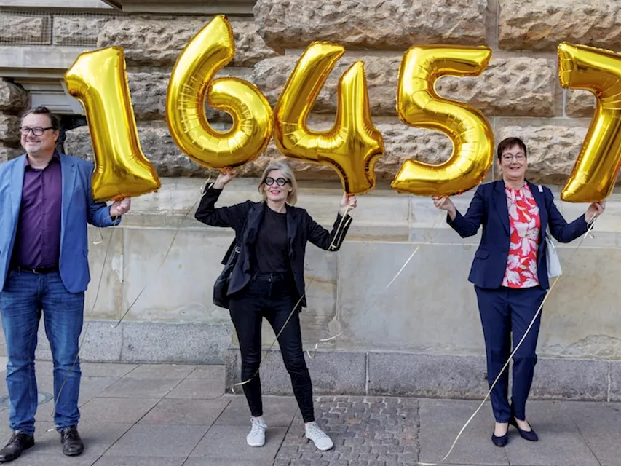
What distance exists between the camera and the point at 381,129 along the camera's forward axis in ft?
16.2

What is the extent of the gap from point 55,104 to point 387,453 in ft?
27.5

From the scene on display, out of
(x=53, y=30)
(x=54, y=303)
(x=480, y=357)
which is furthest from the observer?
(x=53, y=30)

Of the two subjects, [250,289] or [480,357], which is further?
[480,357]

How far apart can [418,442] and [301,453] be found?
695 mm

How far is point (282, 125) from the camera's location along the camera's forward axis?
148 inches

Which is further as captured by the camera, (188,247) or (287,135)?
(188,247)

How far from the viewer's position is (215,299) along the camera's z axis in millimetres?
3766

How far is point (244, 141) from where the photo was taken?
12.1ft

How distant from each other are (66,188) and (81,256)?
37 cm

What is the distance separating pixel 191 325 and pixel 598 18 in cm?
386

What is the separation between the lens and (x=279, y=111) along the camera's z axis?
376cm

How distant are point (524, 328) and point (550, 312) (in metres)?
1.11

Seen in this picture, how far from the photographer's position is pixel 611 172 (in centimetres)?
371

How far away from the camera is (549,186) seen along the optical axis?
195 inches

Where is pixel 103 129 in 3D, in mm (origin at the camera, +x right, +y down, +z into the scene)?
(-1118, -561, 3693)

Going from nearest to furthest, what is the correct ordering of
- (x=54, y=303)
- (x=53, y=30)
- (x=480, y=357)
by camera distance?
(x=54, y=303) < (x=480, y=357) < (x=53, y=30)

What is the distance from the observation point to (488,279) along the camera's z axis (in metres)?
3.83

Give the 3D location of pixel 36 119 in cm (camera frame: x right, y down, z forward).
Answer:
(-144, -60, 358)

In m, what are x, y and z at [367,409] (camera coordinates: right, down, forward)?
(0.37, 1.16, 4.50)

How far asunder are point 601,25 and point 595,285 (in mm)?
1821

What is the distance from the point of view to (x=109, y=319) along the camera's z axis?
5.75 m

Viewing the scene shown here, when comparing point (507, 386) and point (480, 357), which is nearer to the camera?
point (507, 386)
